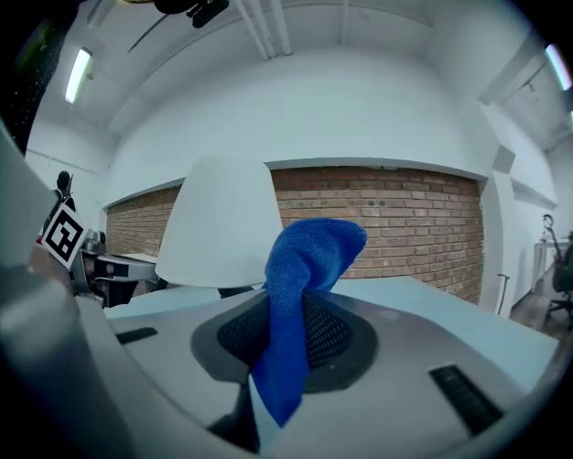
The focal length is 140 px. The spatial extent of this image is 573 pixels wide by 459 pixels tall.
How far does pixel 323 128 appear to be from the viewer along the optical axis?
2.293 ft

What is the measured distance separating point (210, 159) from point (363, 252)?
33.38 inches

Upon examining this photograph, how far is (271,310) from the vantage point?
0.320ft

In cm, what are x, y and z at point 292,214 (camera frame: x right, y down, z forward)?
(3.7, -9.1, 85.1)

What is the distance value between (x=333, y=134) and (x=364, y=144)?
0.624ft

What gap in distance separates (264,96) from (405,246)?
4.777 feet

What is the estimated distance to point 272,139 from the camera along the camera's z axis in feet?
2.489

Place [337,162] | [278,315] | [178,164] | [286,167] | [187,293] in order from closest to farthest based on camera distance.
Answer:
1. [278,315]
2. [187,293]
3. [337,162]
4. [286,167]
5. [178,164]

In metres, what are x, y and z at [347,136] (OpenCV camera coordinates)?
(0.355, -0.542, 0.670)

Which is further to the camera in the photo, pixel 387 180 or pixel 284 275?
pixel 387 180

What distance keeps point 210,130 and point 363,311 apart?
1.338 metres

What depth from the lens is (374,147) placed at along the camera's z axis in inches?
25.09

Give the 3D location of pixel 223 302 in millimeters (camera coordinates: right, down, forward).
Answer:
(-40, 48, 80)

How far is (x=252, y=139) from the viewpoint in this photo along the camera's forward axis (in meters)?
0.787

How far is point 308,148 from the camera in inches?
28.03

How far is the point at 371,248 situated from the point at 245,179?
0.816m

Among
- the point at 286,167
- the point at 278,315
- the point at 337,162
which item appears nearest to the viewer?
the point at 278,315

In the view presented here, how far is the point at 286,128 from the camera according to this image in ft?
2.442

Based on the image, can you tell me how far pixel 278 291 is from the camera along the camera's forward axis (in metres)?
0.097

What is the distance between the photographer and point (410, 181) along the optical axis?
70.6cm

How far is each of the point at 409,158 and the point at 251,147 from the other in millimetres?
979

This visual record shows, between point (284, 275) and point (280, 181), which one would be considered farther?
point (280, 181)
